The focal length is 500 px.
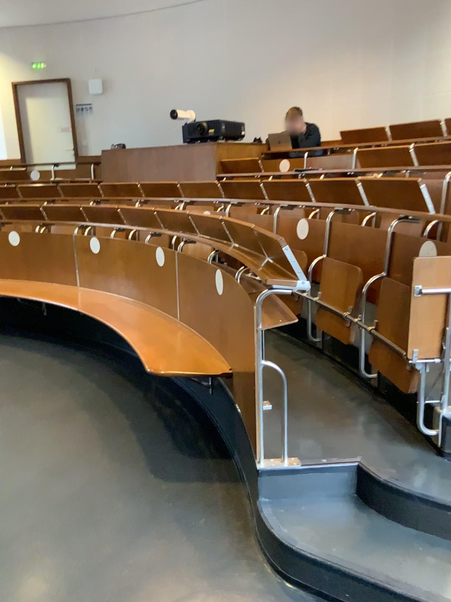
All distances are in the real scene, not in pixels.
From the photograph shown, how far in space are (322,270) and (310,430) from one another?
1.06 m

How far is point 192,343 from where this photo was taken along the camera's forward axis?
9.86ft

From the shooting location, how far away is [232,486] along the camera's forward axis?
2.40 m

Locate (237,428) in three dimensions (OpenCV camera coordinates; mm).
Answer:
(69, 722, 2701)

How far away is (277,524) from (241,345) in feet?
2.64

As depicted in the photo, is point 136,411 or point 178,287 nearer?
point 136,411

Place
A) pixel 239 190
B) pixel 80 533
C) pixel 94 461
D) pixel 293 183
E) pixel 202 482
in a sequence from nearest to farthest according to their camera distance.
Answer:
pixel 80 533 → pixel 202 482 → pixel 94 461 → pixel 293 183 → pixel 239 190

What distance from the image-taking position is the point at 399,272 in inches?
99.7

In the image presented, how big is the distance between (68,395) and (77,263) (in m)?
1.57

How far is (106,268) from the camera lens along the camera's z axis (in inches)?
173

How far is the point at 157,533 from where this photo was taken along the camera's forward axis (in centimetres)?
212

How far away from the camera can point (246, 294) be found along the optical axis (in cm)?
223

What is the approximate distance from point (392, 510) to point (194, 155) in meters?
3.70

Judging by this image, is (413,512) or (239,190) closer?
(413,512)

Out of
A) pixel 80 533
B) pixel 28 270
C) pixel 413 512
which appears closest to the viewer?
pixel 413 512

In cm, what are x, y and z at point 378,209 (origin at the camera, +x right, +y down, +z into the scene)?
(88, -49, 287)

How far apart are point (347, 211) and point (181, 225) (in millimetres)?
1165

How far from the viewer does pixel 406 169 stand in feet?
8.93

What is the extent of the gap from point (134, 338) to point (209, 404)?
0.62 metres

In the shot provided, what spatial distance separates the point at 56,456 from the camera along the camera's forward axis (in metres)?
2.72

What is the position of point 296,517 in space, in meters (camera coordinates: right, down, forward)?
(0.28, 0.86, 1.94)

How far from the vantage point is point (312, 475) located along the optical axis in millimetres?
2059
